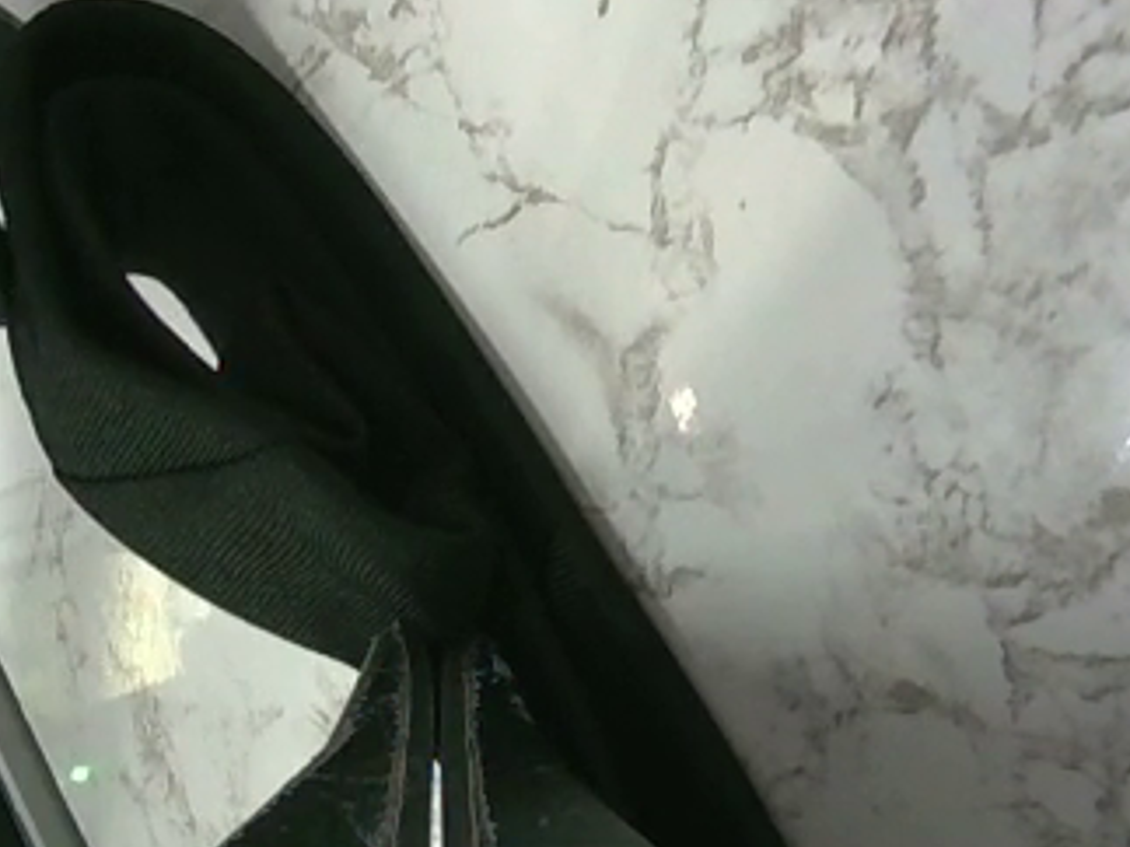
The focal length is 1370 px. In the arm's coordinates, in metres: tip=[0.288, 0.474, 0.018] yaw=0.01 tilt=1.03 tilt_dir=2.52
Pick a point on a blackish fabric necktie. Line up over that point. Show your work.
Blackish fabric necktie: pixel (225, 404)
Where the gripper would land: (500, 646)
Gap right in the image: about -0.018 m
Gap up in the image: about 0.028 m
Image right, in the arm's axes = (cos(yaw), sin(yaw)) = (cos(0.01), sin(0.01)) = (1.000, 0.010)
Image up, in the arm's axes = (-sin(yaw), cos(yaw)) = (-0.010, 1.000)
Move = gap right * image right + gap up * image up = -0.018 * (1.000, 0.010) + 0.028 * (-0.010, 1.000) = (-0.018, 0.028) m
Target = tip + move = (0.288, 0.474) + (-0.018, 0.028) = (0.270, 0.502) m
Length of the move = sqrt((-0.018)^2 + 0.028^2) = 0.033 m
Lined up to begin with (within 0.02 m)? 0.033 >= 0.02, so no
